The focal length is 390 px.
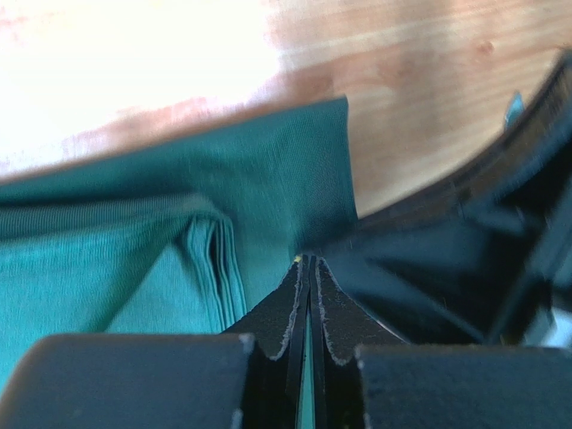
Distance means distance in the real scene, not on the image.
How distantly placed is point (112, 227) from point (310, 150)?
0.079 metres

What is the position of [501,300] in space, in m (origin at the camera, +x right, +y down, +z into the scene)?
(0.067, 0.026, 0.115)

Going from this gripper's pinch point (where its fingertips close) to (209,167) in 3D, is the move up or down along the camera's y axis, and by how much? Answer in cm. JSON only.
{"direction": "up", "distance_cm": 3.8}

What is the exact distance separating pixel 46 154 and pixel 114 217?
2.9 cm

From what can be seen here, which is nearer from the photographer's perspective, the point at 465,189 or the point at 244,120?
the point at 465,189

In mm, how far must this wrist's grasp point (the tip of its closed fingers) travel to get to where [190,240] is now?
47

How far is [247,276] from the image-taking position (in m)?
0.167

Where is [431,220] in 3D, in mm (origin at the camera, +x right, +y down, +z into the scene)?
(44, 2, 115)

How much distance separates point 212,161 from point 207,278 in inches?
1.86

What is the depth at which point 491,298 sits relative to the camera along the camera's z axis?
0.119m

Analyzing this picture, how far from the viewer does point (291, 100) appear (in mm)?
154

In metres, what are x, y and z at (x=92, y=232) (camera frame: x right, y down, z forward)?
(-0.067, 0.006, 0.138)

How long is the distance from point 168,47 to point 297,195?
71 millimetres

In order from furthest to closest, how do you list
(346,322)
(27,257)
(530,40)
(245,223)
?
(530,40), (245,223), (27,257), (346,322)

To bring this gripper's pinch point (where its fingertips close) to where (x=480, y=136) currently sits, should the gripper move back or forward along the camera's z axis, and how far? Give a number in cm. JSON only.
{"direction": "forward", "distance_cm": 4.3}

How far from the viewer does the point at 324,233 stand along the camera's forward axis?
166 mm

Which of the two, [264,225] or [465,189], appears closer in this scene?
[465,189]

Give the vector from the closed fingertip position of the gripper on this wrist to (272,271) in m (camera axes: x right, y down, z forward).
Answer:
(-0.015, 0.005, 0.021)

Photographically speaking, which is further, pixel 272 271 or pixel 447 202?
pixel 272 271

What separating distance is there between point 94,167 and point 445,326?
0.435 feet

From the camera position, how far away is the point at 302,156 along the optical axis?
0.156 metres

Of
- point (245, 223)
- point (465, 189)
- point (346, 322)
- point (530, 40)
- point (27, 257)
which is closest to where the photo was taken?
point (346, 322)

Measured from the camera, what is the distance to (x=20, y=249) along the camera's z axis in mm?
132

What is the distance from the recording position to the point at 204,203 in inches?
5.91

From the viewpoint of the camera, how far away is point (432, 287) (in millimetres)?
129

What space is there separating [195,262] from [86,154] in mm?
55

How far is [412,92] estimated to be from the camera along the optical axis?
0.170 metres
